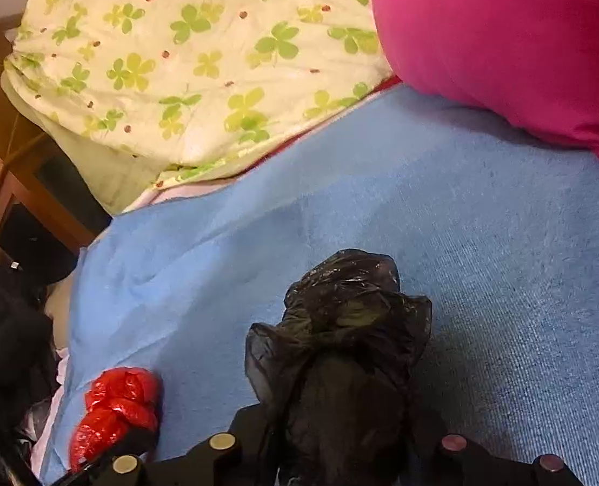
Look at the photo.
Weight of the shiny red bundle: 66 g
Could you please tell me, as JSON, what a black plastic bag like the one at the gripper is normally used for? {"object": "black plastic bag", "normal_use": "carrying items or holding rubbish"}
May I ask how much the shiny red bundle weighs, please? 66 g
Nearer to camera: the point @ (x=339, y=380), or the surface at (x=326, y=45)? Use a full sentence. Comparing how far the point @ (x=339, y=380) and the surface at (x=326, y=45) are from the camera, the nearer is the point @ (x=339, y=380).
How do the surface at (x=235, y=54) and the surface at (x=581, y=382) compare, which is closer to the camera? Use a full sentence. Between the surface at (x=235, y=54) and the surface at (x=581, y=382), the lens is nearest to the surface at (x=581, y=382).
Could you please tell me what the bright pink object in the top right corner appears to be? A pillow or cushion
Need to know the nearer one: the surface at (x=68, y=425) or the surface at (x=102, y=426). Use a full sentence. The surface at (x=68, y=425) and the surface at (x=102, y=426) differ in depth, and the closer of them is the surface at (x=102, y=426).
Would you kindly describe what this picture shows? A gripper is over a blue fabric surface with crumpled black plastic between its jaws, a shiny red bundle to the left, and a patterned cloth and a pink cushion-like object behind.
